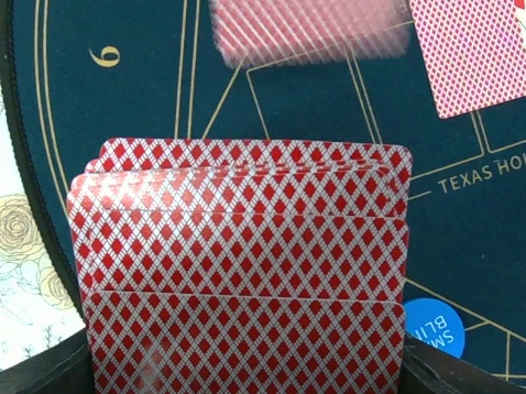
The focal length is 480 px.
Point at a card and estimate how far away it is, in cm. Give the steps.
Position in the image: (469, 34)
Endpoints: (422, 52), (518, 27)
Size in pixels = sqrt((518 - 422)^2 + (52 - 27)^2) = 99 px
Physical size ≈ 6.2 cm
Depth = focal length * physical size / size in pixels = 480 * 6.2 / 99 = 30.1 cm
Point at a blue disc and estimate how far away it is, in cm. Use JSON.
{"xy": [434, 320], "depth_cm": 28.5}
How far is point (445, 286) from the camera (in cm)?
28.9
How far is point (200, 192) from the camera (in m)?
0.09
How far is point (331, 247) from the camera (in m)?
0.09
